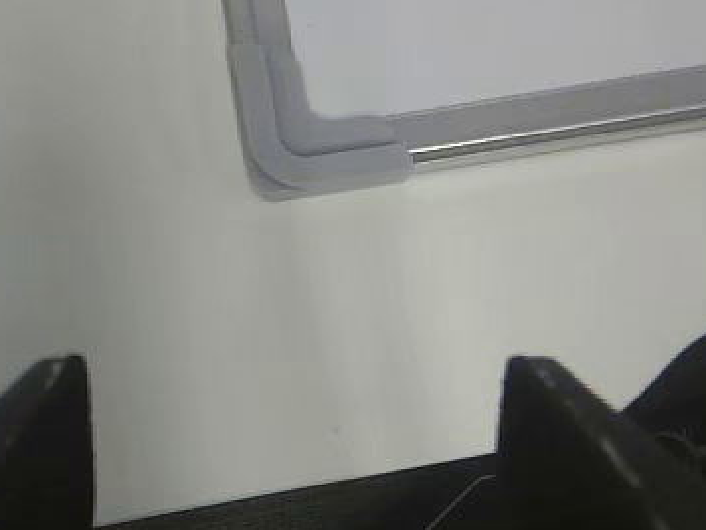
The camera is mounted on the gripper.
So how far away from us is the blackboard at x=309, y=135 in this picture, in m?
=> I'd say 0.293 metres.
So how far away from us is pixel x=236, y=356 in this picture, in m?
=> I'd say 0.289 metres.
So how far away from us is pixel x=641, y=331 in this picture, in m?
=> I'd say 0.299 metres.
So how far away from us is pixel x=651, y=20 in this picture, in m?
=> I'd say 0.305 metres.
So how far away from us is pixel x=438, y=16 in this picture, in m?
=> I'd say 0.301 metres.
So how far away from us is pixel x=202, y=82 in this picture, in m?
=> I'd say 0.297 metres.
